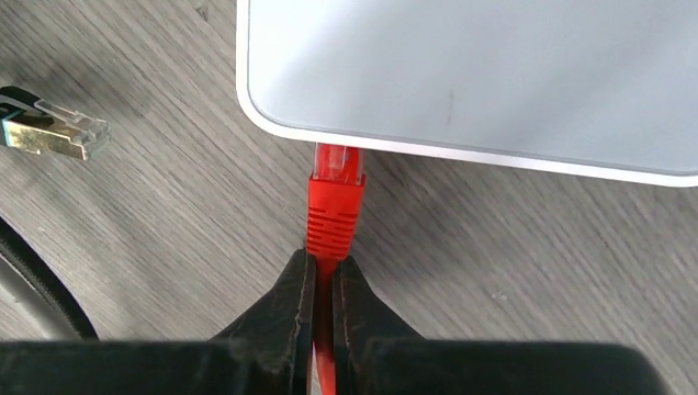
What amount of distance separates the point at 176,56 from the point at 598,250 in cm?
13.0

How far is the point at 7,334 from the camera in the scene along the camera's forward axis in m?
0.187

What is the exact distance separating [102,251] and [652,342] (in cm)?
18.3

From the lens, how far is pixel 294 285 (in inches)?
4.26

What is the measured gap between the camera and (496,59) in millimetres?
107

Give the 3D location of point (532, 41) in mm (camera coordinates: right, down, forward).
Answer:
(40, -34, 106)

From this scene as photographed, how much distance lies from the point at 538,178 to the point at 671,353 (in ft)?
0.255

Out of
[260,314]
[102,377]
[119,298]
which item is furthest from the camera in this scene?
[119,298]

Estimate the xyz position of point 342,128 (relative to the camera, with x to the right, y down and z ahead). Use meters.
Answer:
(-0.002, -0.016, 0.112)

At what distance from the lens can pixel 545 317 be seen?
0.495ft

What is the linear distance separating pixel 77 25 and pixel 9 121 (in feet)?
0.103

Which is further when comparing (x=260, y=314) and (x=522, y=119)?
(x=522, y=119)

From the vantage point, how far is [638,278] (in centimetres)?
14.0

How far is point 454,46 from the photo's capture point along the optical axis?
0.349ft

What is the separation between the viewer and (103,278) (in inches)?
6.54

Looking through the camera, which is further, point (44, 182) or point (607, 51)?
point (44, 182)

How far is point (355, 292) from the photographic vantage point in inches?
4.14

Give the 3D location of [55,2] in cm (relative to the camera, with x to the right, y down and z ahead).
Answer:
(-7.8, -5.2, 12.4)

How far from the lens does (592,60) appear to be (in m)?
0.106

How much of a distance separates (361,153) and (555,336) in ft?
0.299

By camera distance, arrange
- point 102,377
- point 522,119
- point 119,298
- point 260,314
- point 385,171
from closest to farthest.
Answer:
point 102,377
point 260,314
point 522,119
point 385,171
point 119,298

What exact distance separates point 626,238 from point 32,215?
0.188m

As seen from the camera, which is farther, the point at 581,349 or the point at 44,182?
the point at 44,182
